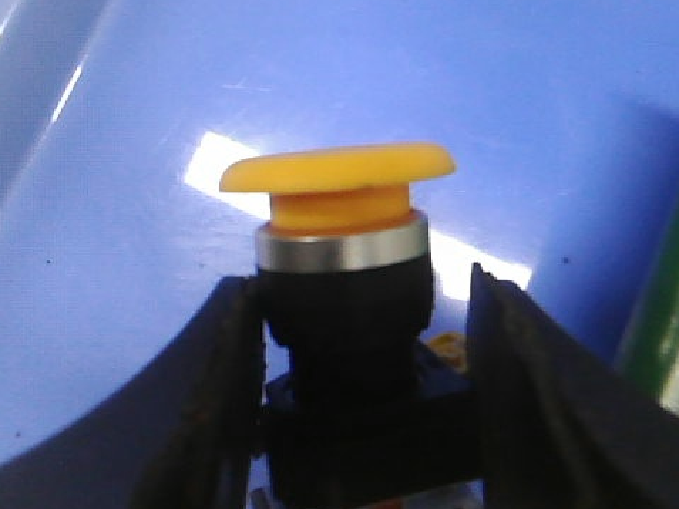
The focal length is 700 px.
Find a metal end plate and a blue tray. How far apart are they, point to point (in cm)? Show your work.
Metal end plate: pixel (393, 246), depth ≈ 11.1 cm
Blue tray: pixel (184, 16), depth ≈ 24.1 cm
Gap in the image plane ≈ 9.3 cm
Depth gap = 24.1 − 11.1 = 13.0 cm
Straight-line distance = √(gap in the image plane² + depth gap²) = √(9.3² + 13.0²) = 16.0 cm
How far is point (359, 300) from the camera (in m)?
0.109
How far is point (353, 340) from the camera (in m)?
0.109
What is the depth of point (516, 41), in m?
0.240
